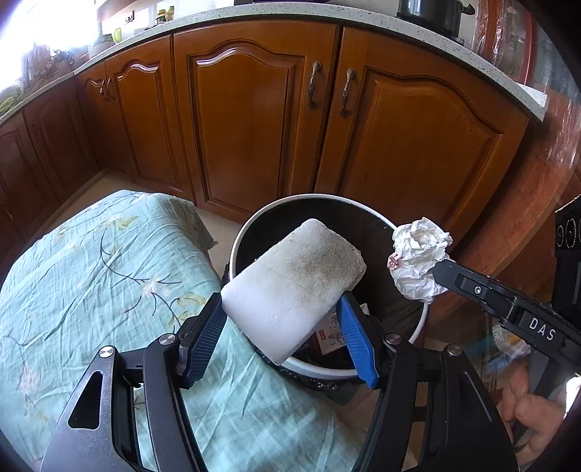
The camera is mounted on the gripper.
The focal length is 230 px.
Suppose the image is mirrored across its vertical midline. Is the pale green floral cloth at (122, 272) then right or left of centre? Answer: right
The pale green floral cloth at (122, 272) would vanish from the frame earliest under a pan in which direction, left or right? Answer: right
